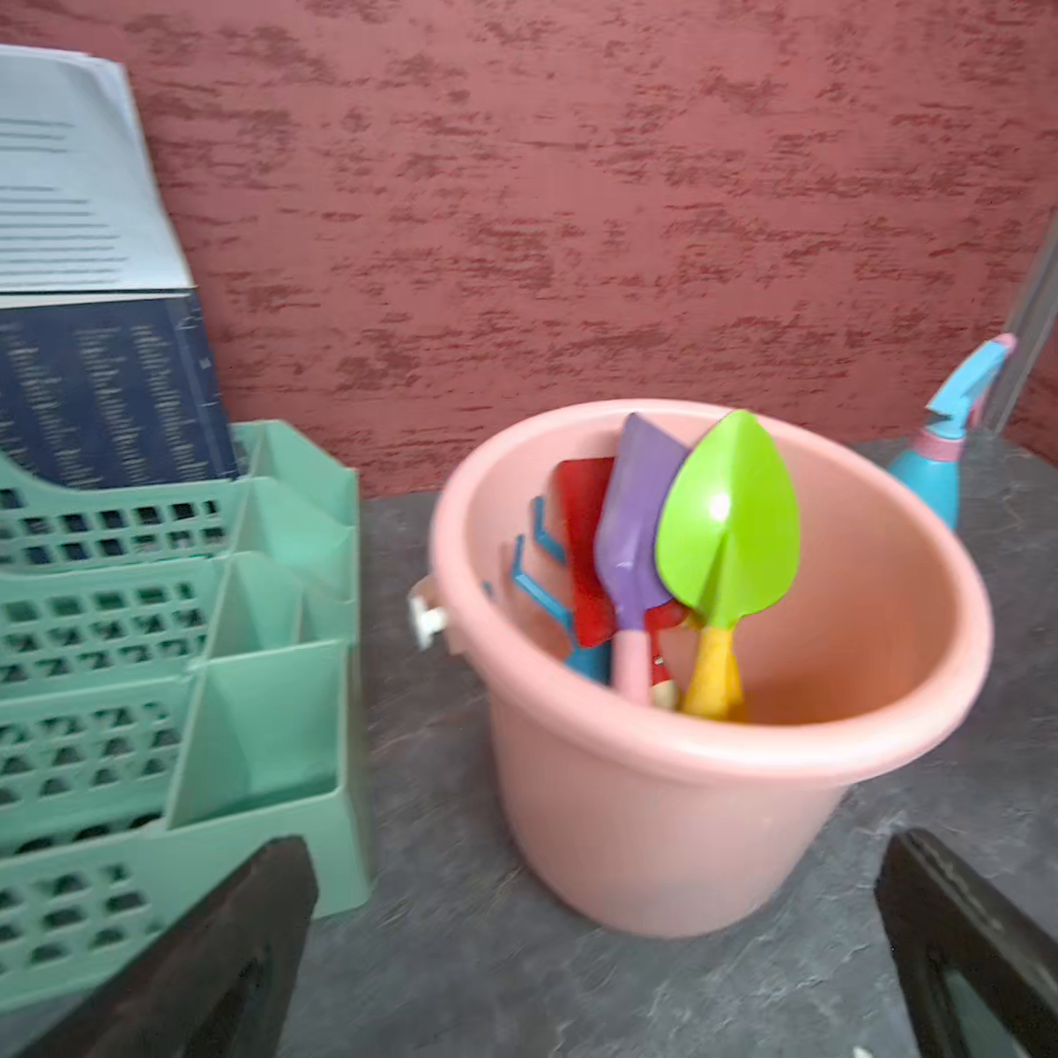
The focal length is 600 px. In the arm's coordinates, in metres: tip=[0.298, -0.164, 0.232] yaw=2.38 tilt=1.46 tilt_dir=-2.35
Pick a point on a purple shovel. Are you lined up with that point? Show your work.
Purple shovel: pixel (646, 457)
Where the gripper would land if lowered vertically: below the image
Offset right in the image: about 0.032 m
Offset up in the image: about 0.228 m
Image right, in the arm's axes = (cos(yaw), sin(yaw)) = (cos(2.38), sin(2.38)) = (-0.724, 0.690)
Image up, in the arm's axes = (-sin(yaw), cos(yaw)) = (-0.690, -0.724)
Move = offset right * image right + offset up * image up = 0.032 * (-0.724, 0.690) + 0.228 * (-0.690, -0.724) = (-0.180, -0.143) m
New position = tip + move = (0.298, -0.164) + (-0.180, -0.143) = (0.118, -0.307) m
Length of the move = sqrt((-0.180)^2 + (-0.143)^2) = 0.230 m
Lined up (within 0.02 m)? 0.230 >= 0.02, so no
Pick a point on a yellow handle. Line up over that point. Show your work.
Yellow handle: pixel (705, 696)
Where the gripper would land if lowered vertically: below the image
Offset right in the image: about 0.066 m
Offset up in the image: about 0.148 m
Image right, in the arm's axes = (cos(yaw), sin(yaw)) = (cos(2.38), sin(2.38)) = (-0.724, 0.690)
Image up, in the arm's axes = (-sin(yaw), cos(yaw)) = (-0.690, -0.724)
Move = offset right * image right + offset up * image up = 0.066 * (-0.724, 0.690) + 0.148 * (-0.690, -0.724) = (-0.150, -0.062) m
New position = tip + move = (0.298, -0.164) + (-0.150, -0.062) = (0.148, -0.226) m
Length of the move = sqrt((-0.150)^2 + (-0.062)^2) = 0.162 m
Lined up already (within 0.02 m)? 0.162 >= 0.02, so no
